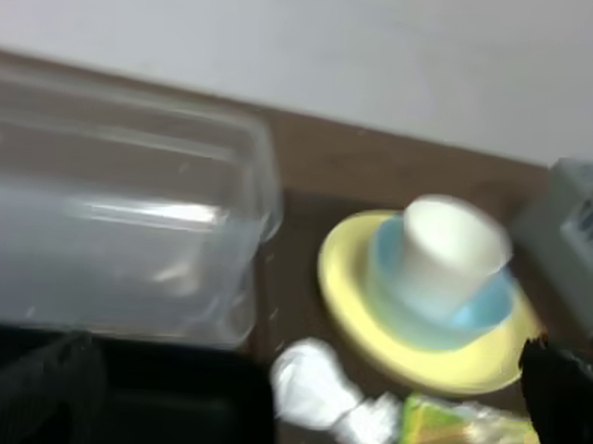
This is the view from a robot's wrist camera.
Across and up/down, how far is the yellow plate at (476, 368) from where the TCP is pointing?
right: 124 mm, down: 210 mm
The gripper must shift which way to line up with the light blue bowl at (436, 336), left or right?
right
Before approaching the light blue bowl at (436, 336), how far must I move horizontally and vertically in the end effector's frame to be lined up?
right: 90 mm, down: 179 mm
